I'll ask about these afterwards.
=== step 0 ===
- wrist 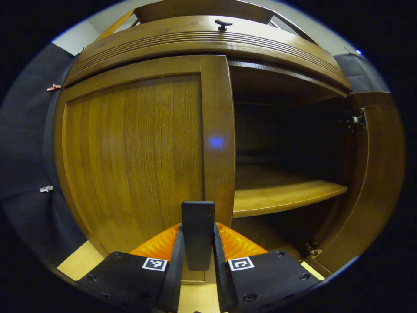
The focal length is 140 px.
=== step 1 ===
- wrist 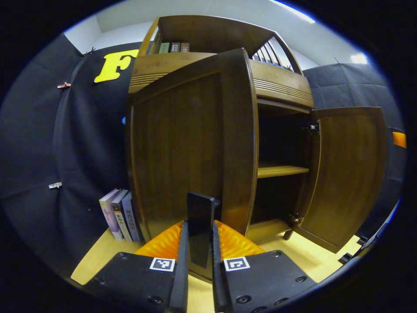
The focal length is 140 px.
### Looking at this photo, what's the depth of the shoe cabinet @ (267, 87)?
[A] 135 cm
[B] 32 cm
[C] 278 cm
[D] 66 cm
B

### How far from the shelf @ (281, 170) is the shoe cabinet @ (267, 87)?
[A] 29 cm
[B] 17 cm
A

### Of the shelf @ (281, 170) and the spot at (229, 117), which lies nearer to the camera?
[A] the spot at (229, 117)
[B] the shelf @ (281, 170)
A

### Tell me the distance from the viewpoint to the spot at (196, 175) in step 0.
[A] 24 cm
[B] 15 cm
B

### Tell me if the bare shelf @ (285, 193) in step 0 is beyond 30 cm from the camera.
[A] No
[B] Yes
A

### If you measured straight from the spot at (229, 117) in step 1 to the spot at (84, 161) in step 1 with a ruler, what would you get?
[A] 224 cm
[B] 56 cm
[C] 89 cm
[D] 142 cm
C

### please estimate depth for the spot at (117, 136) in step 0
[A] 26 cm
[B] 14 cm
B

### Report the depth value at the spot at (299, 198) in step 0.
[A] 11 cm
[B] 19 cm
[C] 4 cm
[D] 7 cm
B

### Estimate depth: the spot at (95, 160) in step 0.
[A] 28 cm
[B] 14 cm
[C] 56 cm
B

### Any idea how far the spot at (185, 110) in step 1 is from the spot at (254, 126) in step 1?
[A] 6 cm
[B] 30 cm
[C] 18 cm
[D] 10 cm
D

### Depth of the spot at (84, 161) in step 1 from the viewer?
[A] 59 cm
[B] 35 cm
A

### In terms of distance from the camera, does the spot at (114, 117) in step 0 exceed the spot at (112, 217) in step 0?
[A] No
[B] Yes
A

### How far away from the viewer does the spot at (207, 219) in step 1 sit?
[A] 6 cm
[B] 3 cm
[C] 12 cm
C

